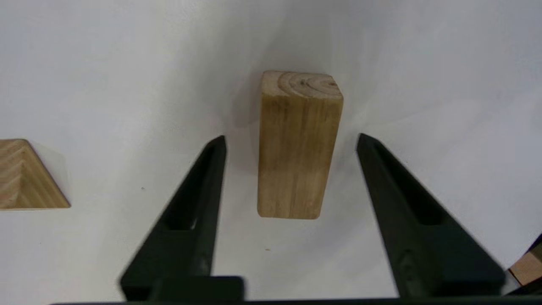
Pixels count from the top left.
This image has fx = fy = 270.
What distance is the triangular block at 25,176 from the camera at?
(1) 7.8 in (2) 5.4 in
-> (2) 5.4 in
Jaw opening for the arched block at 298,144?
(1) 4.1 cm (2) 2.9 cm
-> (2) 2.9 cm
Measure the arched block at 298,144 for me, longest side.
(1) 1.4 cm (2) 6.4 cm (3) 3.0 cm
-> (2) 6.4 cm
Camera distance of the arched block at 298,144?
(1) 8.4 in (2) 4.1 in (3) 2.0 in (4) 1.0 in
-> (2) 4.1 in
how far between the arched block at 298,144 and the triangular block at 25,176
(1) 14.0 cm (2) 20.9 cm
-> (1) 14.0 cm
